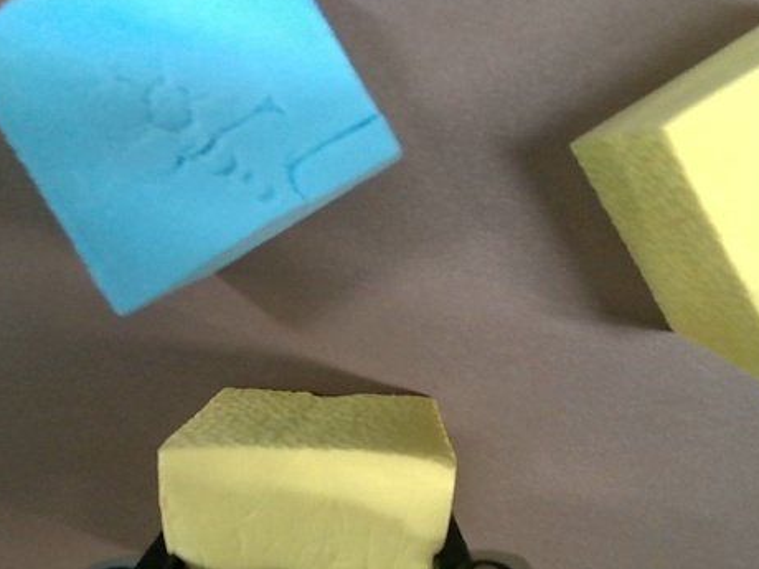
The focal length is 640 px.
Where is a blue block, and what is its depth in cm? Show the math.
Pixel: (177, 96)
Edge pixels: (32, 175), (313, 2)
Apparent size = sqrt((313 - 32)^2 + (175 - 2)^2) = 330 px
True size ≈ 6.0 cm
Depth = focal length * true size / apparent size = 640 * 6.0 / 330 = 11.6 cm
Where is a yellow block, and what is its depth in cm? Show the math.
Pixel: (306, 502)
Edge pixels: (164, 531), (444, 531)
Apparent size = 444 - 164 = 280 px
True size ≈ 5.4 cm
Depth = focal length * true size / apparent size = 640 * 5.4 / 280 = 12.3 cm
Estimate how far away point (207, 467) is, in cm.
12.0
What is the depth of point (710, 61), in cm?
15.0
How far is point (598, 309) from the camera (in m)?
0.172
